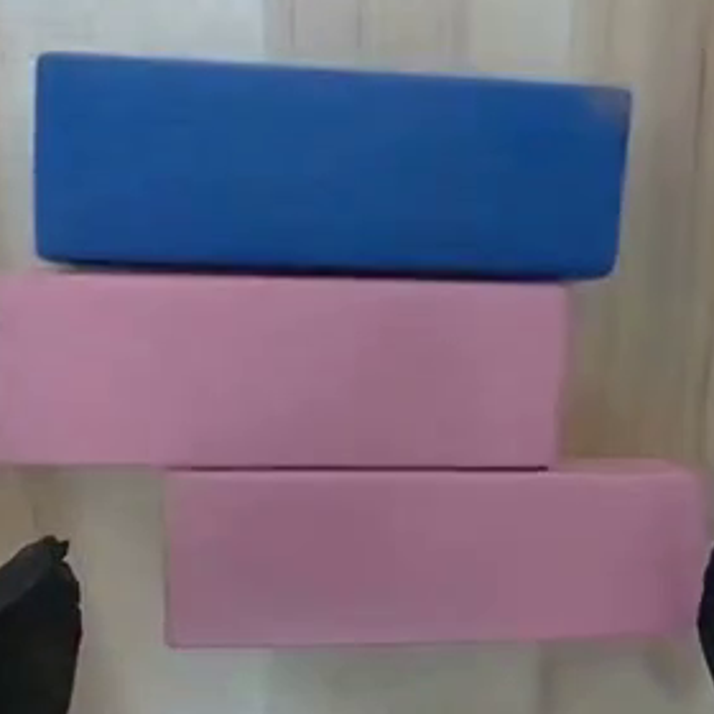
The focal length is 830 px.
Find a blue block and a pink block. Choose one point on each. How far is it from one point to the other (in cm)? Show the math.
Blue block: at (332, 167), depth ≈ 10.3 cm
Pink block: at (274, 373), depth ≈ 10.5 cm
Gap in the image plane ≈ 2.7 cm
Depth gap = 10.5 − 10.3 = 0.2 cm
Distance = √(gap in the image plane² + depth gap²) = √(2.7² + 0.2²) = 2.7 cm
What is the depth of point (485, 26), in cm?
11.4
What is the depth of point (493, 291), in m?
0.11
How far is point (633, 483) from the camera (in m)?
0.11
